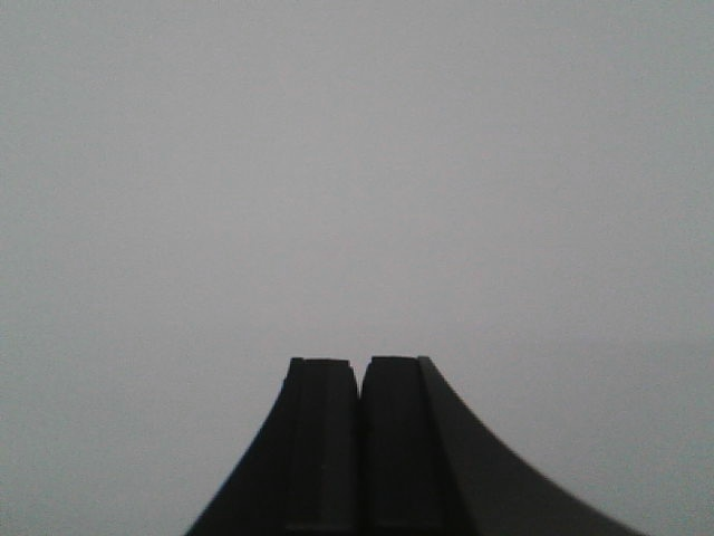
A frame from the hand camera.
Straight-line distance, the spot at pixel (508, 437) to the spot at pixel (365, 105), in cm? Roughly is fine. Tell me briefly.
~38 cm
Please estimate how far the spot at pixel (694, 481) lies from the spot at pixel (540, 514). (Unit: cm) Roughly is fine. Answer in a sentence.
It comes to 63 cm.
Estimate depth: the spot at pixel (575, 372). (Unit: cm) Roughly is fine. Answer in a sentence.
I'd estimate 56 cm.
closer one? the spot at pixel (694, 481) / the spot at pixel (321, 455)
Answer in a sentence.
The closer one is the spot at pixel (321, 455).
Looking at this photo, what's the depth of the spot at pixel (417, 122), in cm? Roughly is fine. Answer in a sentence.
The spot at pixel (417, 122) sits about 55 cm away.
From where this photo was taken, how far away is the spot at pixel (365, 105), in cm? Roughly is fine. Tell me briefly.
Roughly 55 cm from the viewpoint.
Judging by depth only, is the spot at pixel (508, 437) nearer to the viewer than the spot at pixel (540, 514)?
No
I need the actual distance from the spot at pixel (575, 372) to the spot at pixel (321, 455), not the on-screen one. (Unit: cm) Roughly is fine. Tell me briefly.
Best guess: 54 cm.
